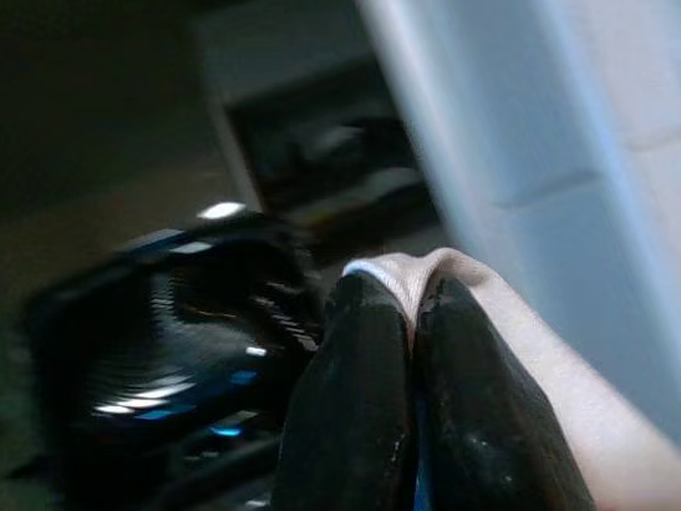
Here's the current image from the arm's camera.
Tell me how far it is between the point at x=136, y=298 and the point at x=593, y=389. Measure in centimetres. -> 89.7
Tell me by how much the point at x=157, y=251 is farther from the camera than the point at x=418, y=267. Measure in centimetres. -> 80.6
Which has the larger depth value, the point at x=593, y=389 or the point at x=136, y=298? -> point at x=136, y=298
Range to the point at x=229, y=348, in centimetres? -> 86.9
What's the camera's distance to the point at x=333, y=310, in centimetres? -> 8.1
